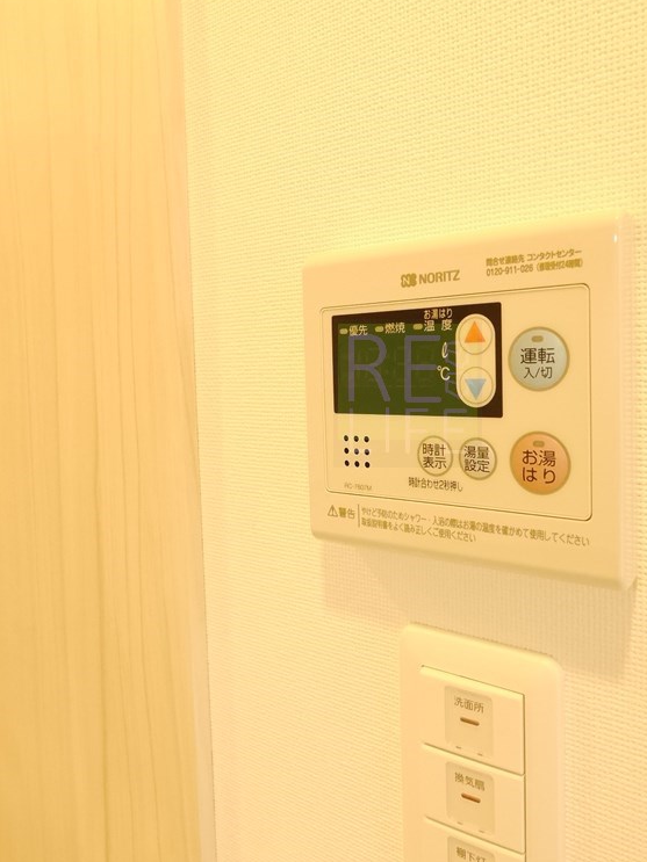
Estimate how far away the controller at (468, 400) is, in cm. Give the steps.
Endpoints: (594, 216), (594, 582)
Physical span ~ 14.0 cm
Span in pixels = 582 - 216 = 366 px
Focal length ~ 600 px
Depth = focal length * physical span / span in pixels = 600 * 14.0 / 366 = 23.0 cm
